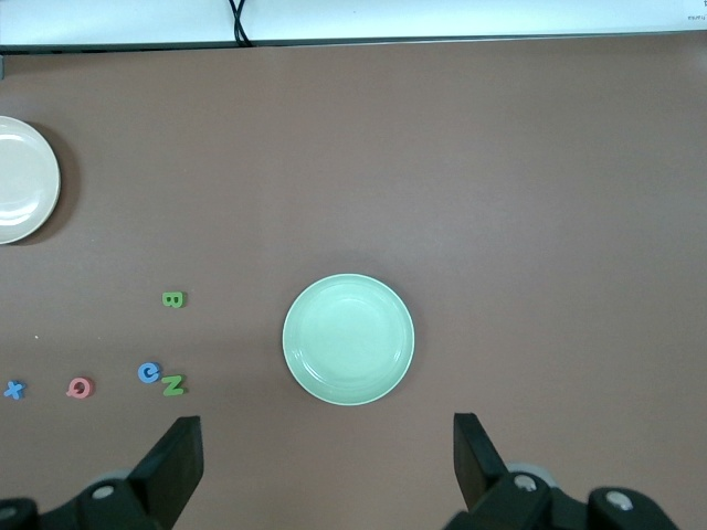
### Tell me the distance from the camera to the spot at pixel 312,71.
A) 0.674 m
B) 0.461 m
A

### Report the depth value at the spot at pixel 365,382.
A) 2.112 m
B) 1.432 m
C) 0.971 m
D) 0.658 m
D

### Checking: how far is the spot at pixel 312,71 from the spot at pixel 360,266?
A) 0.094 m
B) 0.319 m
C) 0.589 m
D) 0.173 m
B

### Need depth of the spot at pixel 171,171 from the camera.
A) 0.341 m
B) 0.173 m
C) 0.673 m
C

### Not the pixel distance, the real one: how far is the spot at pixel 171,171 from the spot at pixel 34,442?
A) 1.885 m
B) 0.479 m
C) 0.950 m
B

### Along the viewing direction, how far away is the spot at pixel 360,266?
A) 0.668 m
B) 0.234 m
C) 0.395 m
A

### Estimate the distance between the camera and the spot at pixel 433,253.
A) 0.667 m
B) 0.449 m
A

### Estimate how far from the lens the spot at pixel 34,442 is.
A) 0.669 m
B) 0.326 m
C) 0.467 m
A

